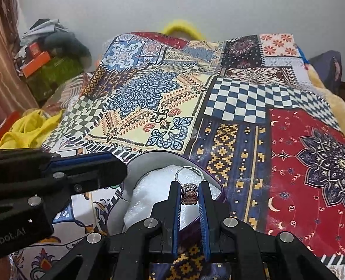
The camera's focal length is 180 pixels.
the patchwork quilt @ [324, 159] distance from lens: 14 centimeters
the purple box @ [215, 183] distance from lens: 15 centimeters
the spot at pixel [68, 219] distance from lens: 18 centimeters
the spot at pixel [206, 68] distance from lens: 48 centimeters
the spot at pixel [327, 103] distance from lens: 27 centimeters
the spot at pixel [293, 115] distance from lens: 21 centimeters
